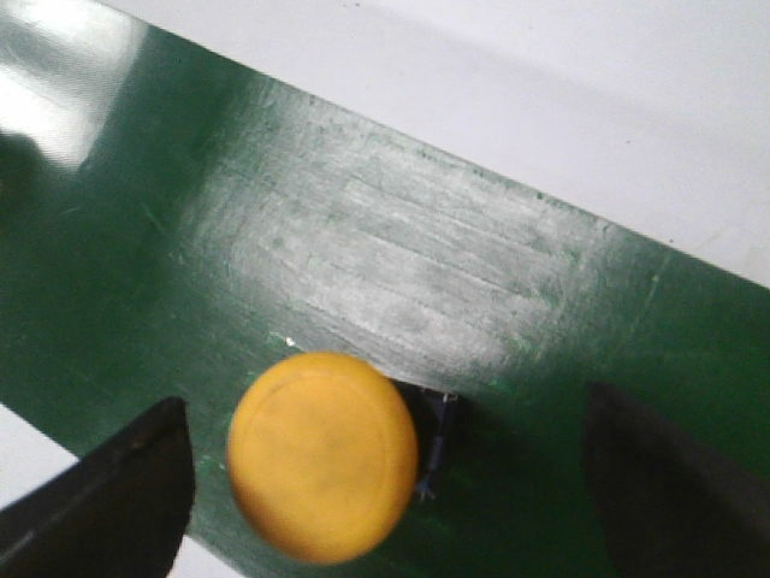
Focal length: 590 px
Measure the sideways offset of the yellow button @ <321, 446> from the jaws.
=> Left 0.5 inches.
